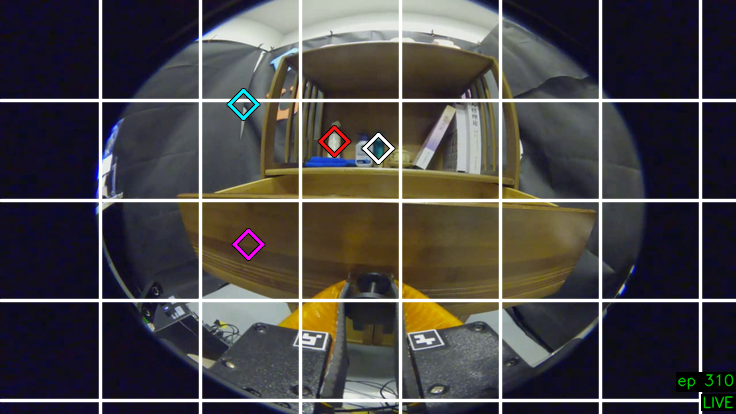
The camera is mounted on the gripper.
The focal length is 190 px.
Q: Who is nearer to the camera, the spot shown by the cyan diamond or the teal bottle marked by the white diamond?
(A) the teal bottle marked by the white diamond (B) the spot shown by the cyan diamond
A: A
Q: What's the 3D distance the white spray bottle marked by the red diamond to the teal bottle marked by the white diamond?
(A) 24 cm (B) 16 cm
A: B
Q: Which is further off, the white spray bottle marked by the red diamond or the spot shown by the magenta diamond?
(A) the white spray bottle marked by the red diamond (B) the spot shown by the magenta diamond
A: A
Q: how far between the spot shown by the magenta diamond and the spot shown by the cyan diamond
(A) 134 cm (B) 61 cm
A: A
